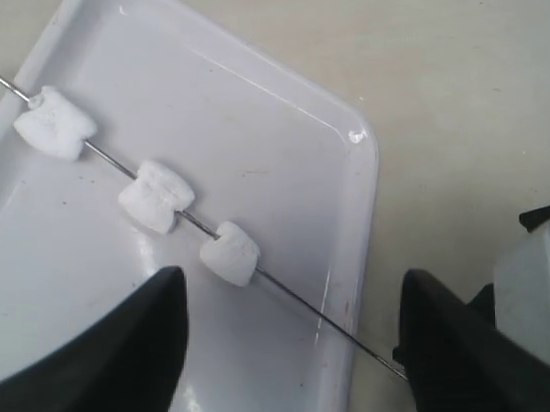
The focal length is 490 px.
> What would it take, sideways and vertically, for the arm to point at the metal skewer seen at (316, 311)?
1.2cm to the right, 8.6cm down
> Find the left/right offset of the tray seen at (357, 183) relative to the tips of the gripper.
3.9cm to the right
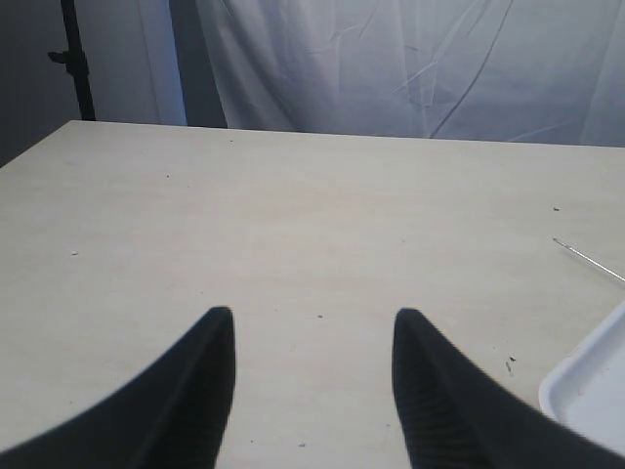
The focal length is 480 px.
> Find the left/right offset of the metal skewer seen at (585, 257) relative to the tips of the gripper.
24.2cm to the right
